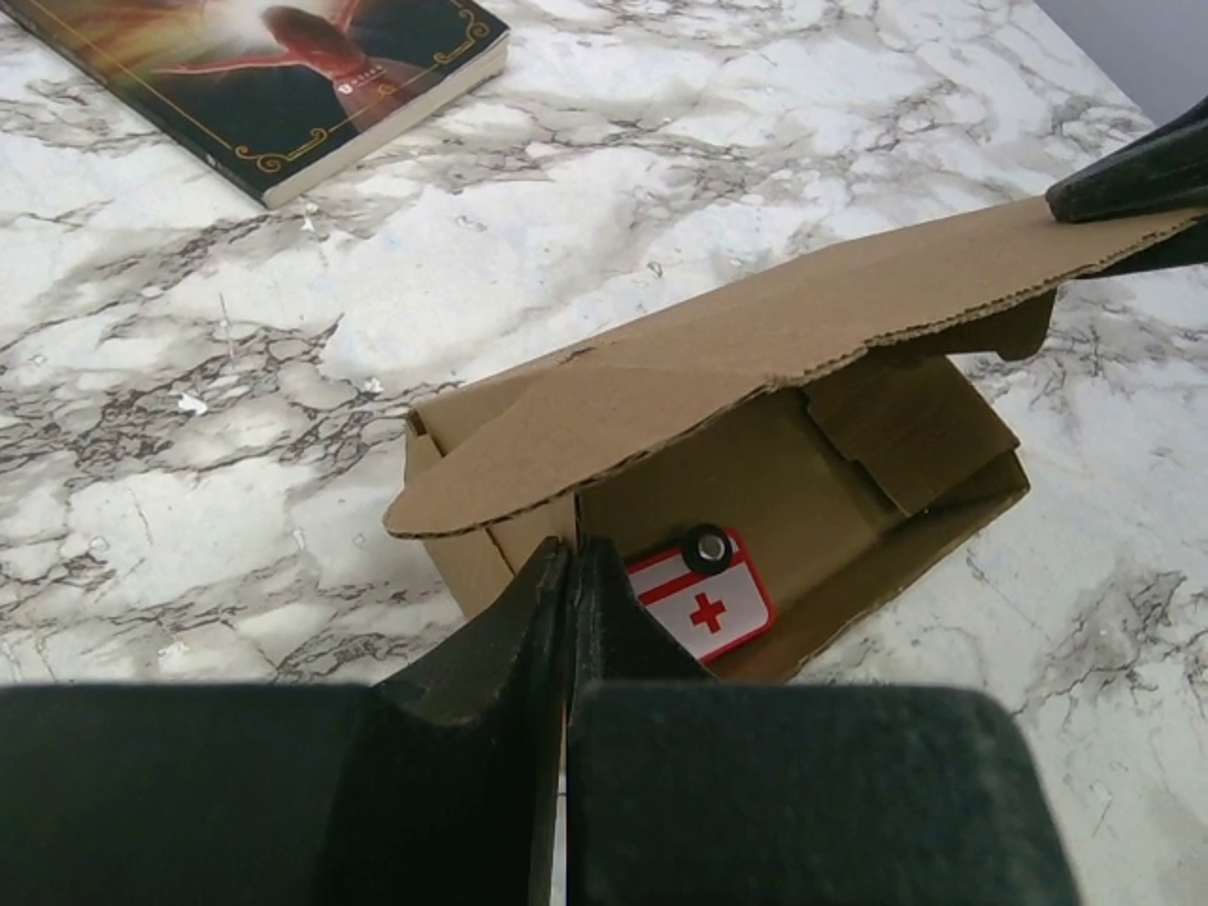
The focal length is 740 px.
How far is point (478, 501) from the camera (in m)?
0.106
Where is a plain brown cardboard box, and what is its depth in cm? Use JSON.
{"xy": [789, 406], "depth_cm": 29.0}
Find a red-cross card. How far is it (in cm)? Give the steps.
Location: (720, 612)
Opposite edges: (678, 546), (729, 649)
Size in pixels = √((729 - 678)² + (649 - 546)²) = 115 px
True size ≈ 3.5 cm
Distance = focal length × true size / size in pixels = 740 × 3.5 / 115 = 22.5 cm
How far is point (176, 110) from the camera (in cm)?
27.4
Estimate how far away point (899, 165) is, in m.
0.409
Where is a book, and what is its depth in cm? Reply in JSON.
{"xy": [278, 89], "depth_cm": 29.2}
